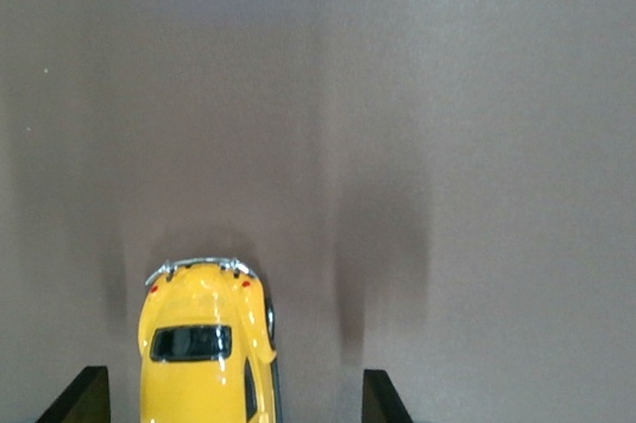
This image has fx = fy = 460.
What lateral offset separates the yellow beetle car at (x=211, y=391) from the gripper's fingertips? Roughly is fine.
left by 8 mm
